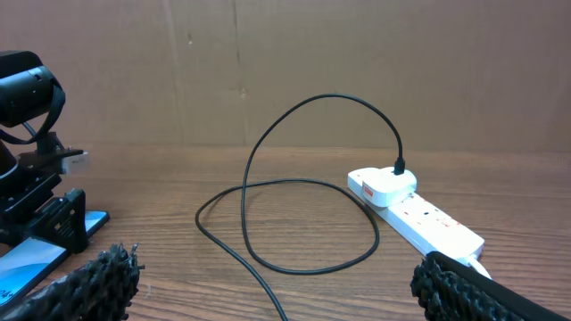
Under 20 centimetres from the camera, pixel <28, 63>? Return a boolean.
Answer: False
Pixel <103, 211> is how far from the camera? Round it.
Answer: 42 centimetres.
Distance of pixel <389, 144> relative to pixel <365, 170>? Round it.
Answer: 20 centimetres.
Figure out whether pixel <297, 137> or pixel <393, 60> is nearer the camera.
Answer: Pixel <393, 60>.
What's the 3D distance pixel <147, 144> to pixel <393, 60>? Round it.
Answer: 56 centimetres.
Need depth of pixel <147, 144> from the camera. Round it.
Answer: 68 centimetres.
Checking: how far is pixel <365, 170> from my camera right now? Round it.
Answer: 45 centimetres.
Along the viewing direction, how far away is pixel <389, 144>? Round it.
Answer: 61 centimetres.
